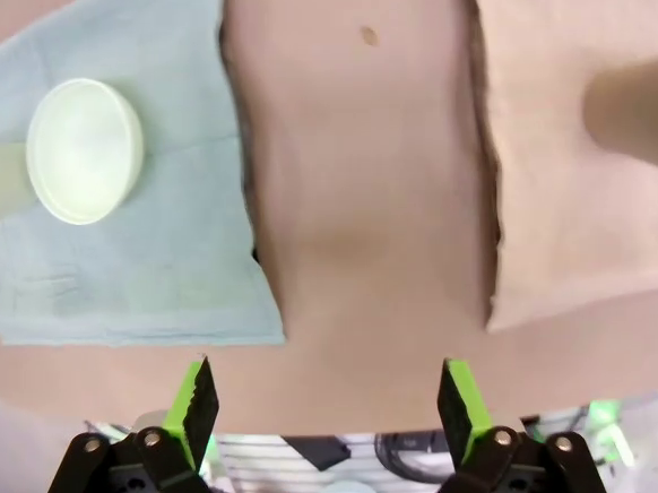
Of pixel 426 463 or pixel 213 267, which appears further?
pixel 426 463

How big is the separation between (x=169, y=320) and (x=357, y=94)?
0.252m

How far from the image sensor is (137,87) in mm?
298

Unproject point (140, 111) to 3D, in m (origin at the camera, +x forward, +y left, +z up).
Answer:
(0.303, 0.155, 0.113)

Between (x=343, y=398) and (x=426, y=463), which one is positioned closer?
(x=343, y=398)

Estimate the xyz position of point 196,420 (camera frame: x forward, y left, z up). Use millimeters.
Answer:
(111, 40, -52)

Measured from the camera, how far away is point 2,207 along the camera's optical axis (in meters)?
0.282

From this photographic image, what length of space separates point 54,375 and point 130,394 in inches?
4.75

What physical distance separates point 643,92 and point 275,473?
2.232 ft

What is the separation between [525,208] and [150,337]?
1.172ft

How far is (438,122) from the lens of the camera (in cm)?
29.0

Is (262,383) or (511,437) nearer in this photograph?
(511,437)

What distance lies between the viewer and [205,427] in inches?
4.62

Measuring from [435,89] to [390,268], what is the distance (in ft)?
0.471

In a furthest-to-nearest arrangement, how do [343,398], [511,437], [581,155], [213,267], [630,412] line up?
[630,412] → [343,398] → [213,267] → [581,155] → [511,437]

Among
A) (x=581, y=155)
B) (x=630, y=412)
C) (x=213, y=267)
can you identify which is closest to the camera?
(x=581, y=155)

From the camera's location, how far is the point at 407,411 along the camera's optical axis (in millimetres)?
368

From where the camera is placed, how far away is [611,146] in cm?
25.2

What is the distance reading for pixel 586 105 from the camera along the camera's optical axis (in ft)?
0.846

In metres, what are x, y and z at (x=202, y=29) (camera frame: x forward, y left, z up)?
(0.281, 0.097, 0.170)

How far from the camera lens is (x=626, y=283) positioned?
291mm

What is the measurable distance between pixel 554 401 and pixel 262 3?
1.463 feet

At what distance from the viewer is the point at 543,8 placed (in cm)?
24.4
